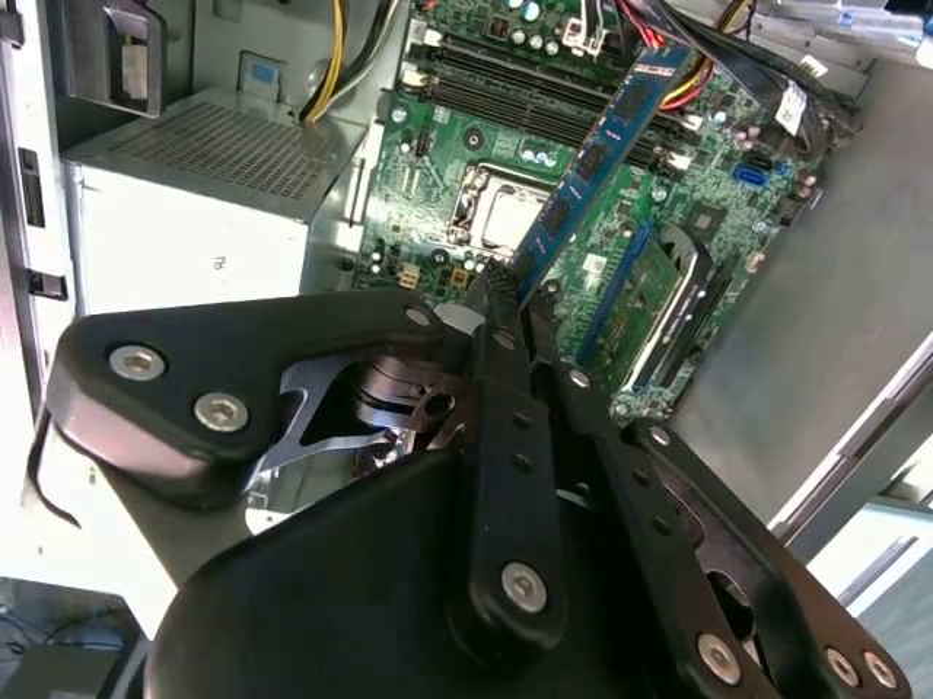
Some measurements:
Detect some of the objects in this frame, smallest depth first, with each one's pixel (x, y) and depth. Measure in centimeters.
1. yellow cable: [725, 22]; 24.7 cm
2. black cable bundle: [825, 124]; 26.2 cm
3. yellow cable: [331, 76]; 28.6 cm
4. green expansion card: [489, 107]; 30.8 cm

